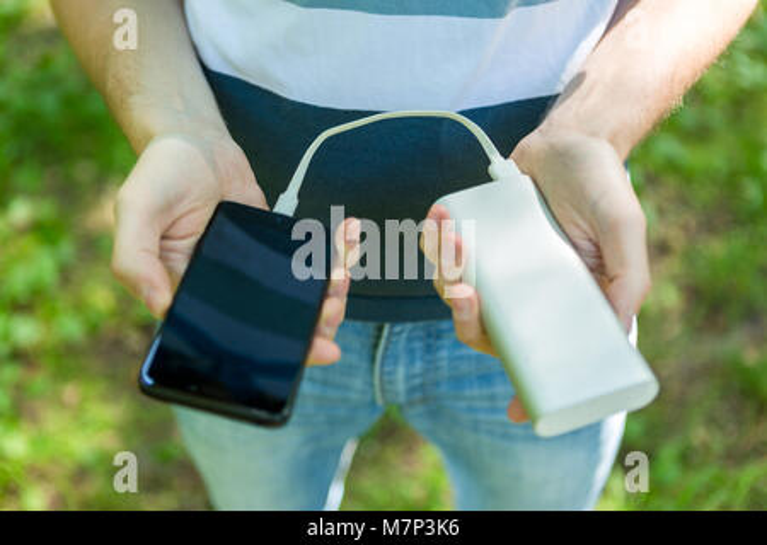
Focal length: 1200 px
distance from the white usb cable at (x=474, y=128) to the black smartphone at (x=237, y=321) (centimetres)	21.1
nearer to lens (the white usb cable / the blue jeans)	white usb cable
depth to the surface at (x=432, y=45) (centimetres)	82.9
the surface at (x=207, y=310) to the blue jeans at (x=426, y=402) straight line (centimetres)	26.9
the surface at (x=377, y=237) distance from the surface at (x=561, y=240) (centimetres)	16.6
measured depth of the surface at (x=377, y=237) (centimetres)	92.0
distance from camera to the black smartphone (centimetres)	81.2
